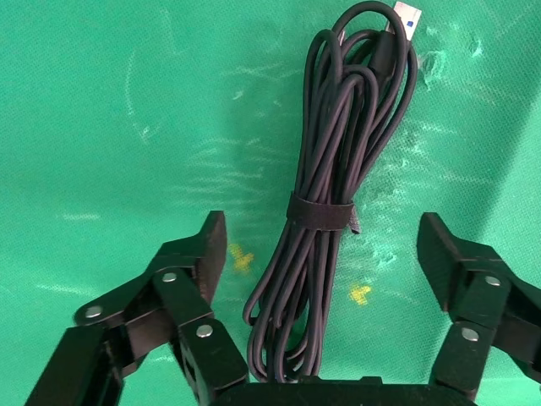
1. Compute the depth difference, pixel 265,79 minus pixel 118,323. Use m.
0.074 meters
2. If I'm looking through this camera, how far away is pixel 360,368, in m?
0.199 meters
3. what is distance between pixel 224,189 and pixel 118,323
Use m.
0.096 meters
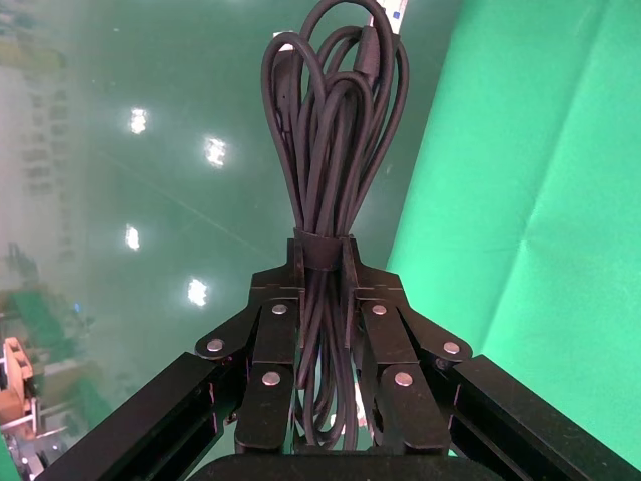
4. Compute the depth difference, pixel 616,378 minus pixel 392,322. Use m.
0.230 meters
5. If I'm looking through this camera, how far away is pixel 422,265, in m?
0.436 meters
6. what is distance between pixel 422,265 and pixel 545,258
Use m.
0.111 meters
